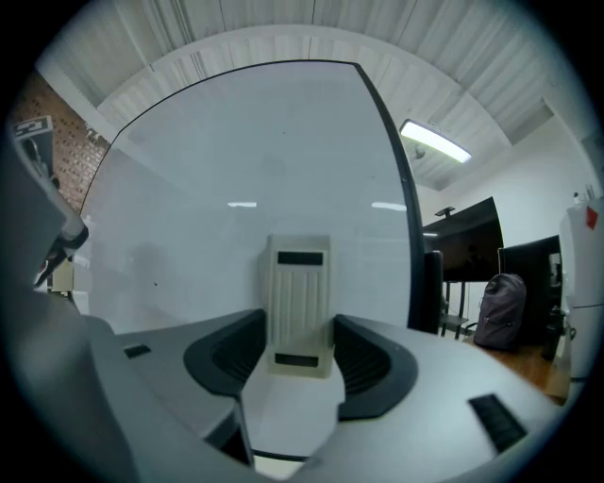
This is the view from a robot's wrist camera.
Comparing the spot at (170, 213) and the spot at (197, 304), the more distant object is the spot at (170, 213).
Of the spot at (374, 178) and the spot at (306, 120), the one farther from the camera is the spot at (306, 120).
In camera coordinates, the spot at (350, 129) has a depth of 0.173 m.
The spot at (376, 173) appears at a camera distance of 0.155 m.
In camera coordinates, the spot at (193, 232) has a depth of 0.154 m.
